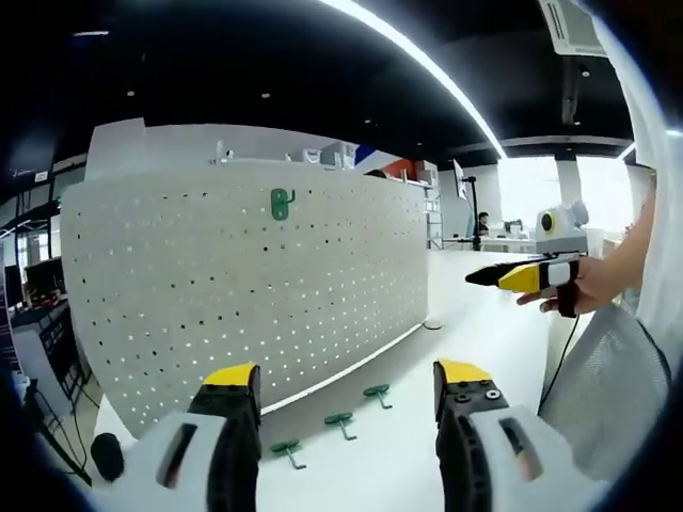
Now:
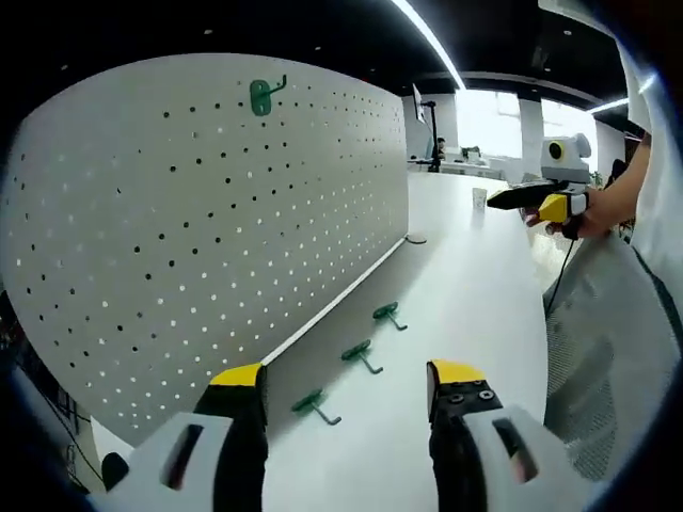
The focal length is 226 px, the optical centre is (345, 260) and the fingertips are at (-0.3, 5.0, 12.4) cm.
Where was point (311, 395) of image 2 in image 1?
[288, 443]
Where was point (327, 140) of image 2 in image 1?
[340, 238]
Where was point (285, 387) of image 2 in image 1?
[271, 434]
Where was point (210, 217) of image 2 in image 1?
[233, 294]
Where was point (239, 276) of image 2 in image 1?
[252, 343]
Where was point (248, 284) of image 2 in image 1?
[258, 349]
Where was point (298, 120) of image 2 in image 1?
[313, 222]
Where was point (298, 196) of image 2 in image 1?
[308, 287]
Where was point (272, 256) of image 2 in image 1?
[281, 332]
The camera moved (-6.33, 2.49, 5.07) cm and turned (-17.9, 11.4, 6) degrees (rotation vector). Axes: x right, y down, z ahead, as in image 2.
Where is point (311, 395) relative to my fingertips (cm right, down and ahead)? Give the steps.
Match in image 1: (288, 443)
Lens distortion: too large to triangulate
Depth ≈ 21.2 cm
Right of the camera ≈ -3.7 cm
Down from the camera ≈ 14.7 cm
From the fingertips = (right, down, depth) − fingertips = (-3.7, 14.7, 21.2) − (-0.3, 5.0, 12.4) = (-3.4, 9.7, 8.8) cm
Between the fingers? no
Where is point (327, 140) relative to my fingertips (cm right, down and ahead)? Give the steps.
Match in image 1: (340, 238)
Lens distortion: small
Corrected for the turn = (340, 238) rotated by (17.9, -11.4, -6) degrees = (285, 163)
Shift in x = 285 − 327 = -42 px
Pixels from centre = 285 − 345 = -60 px
Depth = (focal length × move right − pixels from centre × move ahead) / shift = (226 × (-6.33) − (-60) × 5.07) / (-42) = (-1430.58 − (-304.2)) / (-42) = -1126.38 / (-42) = 26.8 cm
Right of the camera ≈ -2.4 cm
Down from the camera ≈ -15.8 cm
From the fingertips = (right, down, depth) − fingertips = (-2.4, -15.8, 26.8) − (-0.3, 5.0, 12.4) = (-2.1, -20.8, 14.4) cm
Between the fingers? no
